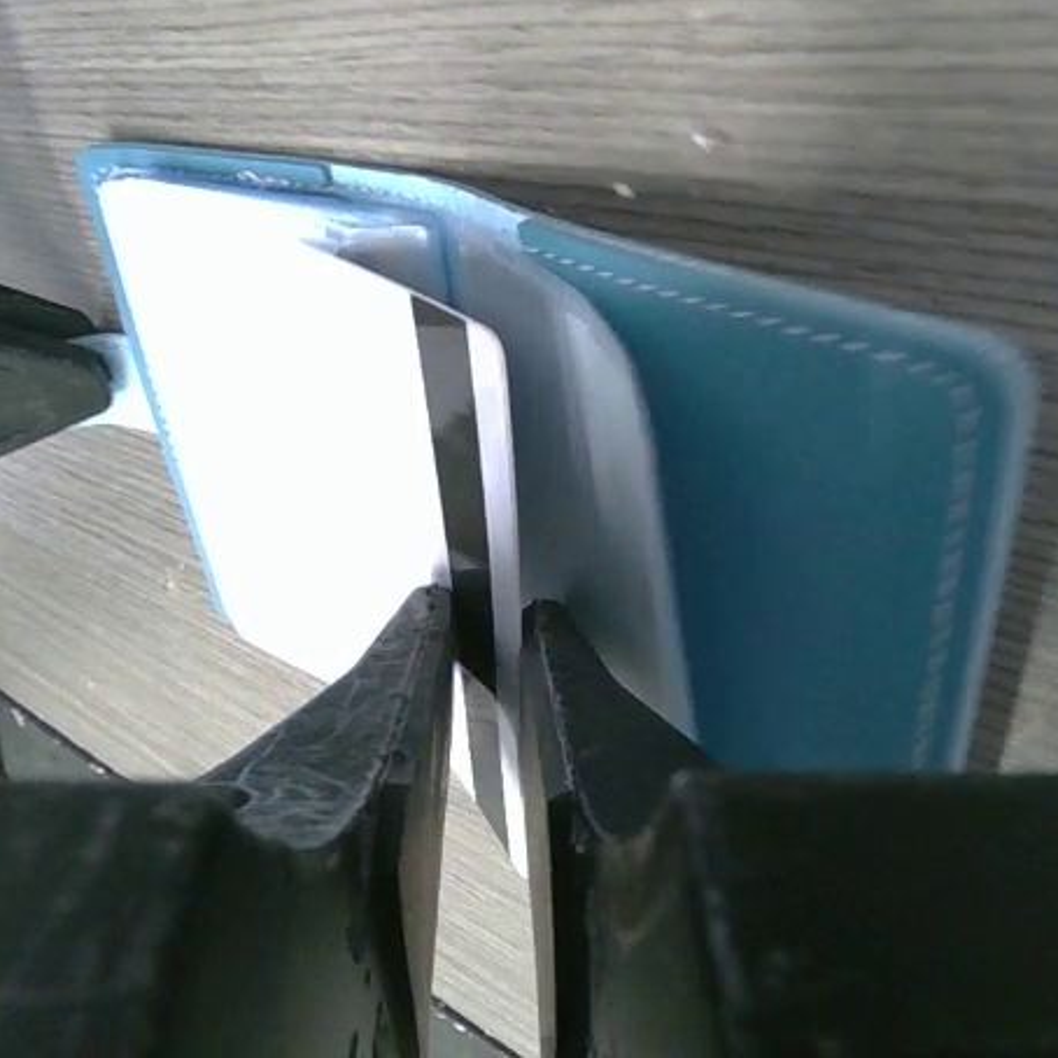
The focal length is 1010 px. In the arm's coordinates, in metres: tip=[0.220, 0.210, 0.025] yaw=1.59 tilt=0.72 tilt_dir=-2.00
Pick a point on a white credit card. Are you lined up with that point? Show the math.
White credit card: pixel (325, 383)
Going straight down, the gripper lands at: (486, 616)
Gap right in the picture ≈ -0.033 m
Gap up in the picture ≈ 0.027 m
Picture right, in the arm's axes = (cos(yaw), sin(yaw)) = (cos(1.59), sin(1.59)) = (-0.019, 1.000)
Picture up, in the arm's axes = (-sin(yaw), cos(yaw)) = (-1.000, -0.019)
Move = gap right × picture right + gap up × picture up = -0.033 × (-0.019, 1.000) + 0.027 × (-1.000, -0.019) = (-0.026, -0.034) m
New position = tip + move = (0.220, 0.210) + (-0.026, -0.034) = (0.194, 0.176) m
Distance to move = √((-0.026)² + (-0.034)²) = 0.043 m
Lined up (within 0.02 m)? 0.043 ≥ 0.02, so no
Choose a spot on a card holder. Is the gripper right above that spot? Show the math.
Card holder: pixel (800, 464)
Going straight down, the gripper lands at: (486, 616)
Gap right in the picture ≈ 0.040 m
Gap up in the picture ≈ 0.040 m
Picture right, in the arm's axes = (cos(yaw), sin(yaw)) = (cos(1.59), sin(1.59)) = (-0.019, 1.000)
Picture up, in the arm's axes = (-sin(yaw), cos(yaw)) = (-1.000, -0.019)
Move = gap right × picture right + gap up × picture up = 0.040 × (-0.019, 1.000) + 0.040 × (-1.000, -0.019) = (-0.041, 0.039) m
New position = tip + move = (0.220, 0.210) + (-0.041, 0.039) = (0.179, 0.249) m
Distance to move = √((-0.041)² + 0.039²) = 0.057 m
Lined up (within 0.02 m)? 0.057 ≥ 0.02, so no
